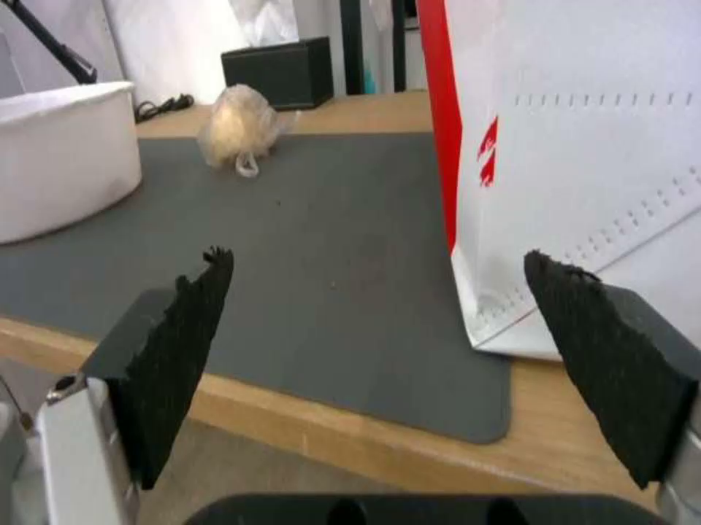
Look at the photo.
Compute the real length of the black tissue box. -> 224 mm
